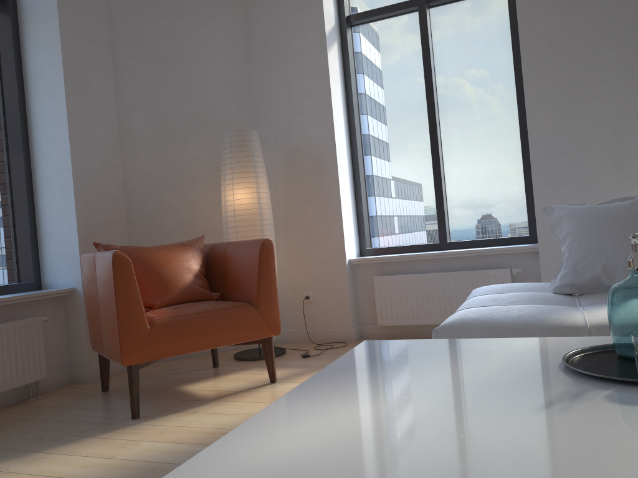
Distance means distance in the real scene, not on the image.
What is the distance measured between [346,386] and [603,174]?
113 inches

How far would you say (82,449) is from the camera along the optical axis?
2.23 metres

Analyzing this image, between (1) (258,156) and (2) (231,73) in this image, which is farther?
(2) (231,73)

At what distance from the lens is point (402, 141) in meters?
4.30

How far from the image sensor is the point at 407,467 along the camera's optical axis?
73 cm

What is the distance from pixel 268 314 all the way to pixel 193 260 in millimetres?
566

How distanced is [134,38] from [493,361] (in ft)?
11.9

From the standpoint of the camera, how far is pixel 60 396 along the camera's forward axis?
3.17 metres

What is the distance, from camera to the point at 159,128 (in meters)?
3.98

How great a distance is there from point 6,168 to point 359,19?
276 centimetres

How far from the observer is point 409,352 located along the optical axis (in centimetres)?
143

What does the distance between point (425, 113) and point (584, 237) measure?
6.87 ft

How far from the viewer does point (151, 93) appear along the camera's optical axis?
3.97 m

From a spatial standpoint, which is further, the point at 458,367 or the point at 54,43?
the point at 54,43

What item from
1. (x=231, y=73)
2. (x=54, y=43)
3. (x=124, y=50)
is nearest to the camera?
(x=54, y=43)

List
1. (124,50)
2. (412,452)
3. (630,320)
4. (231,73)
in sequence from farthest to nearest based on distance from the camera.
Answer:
(231,73) > (124,50) > (630,320) > (412,452)

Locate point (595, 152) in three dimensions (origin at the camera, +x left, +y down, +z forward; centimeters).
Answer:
(-169, -53, 339)

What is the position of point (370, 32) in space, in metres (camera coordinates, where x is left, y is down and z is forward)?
(-0.41, -1.63, 4.37)

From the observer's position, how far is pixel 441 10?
416 cm

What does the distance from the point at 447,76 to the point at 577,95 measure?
1.04 meters

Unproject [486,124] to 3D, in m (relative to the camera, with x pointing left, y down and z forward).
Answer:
(-1.23, -0.84, 4.07)

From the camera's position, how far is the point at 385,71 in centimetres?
433

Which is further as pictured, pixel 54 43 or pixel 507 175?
pixel 507 175
